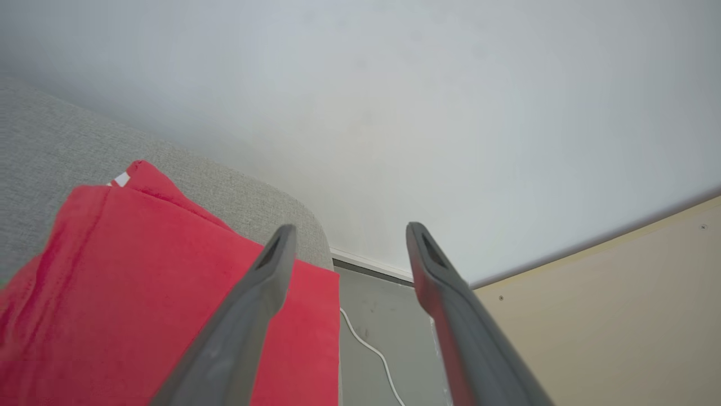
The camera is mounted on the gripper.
From the camera, how far is the spot at x=329, y=358? 0.223 meters
From the camera, how far is the spot at x=50, y=165? 0.177 meters
From the camera, how far is the spot at x=156, y=320? 0.147 meters
From the camera, how far is the spot at x=243, y=39? 0.284 meters
From the camera, how far is the spot at x=139, y=83? 0.307 meters
From the camera, how far is the spot at x=219, y=392? 0.055 meters
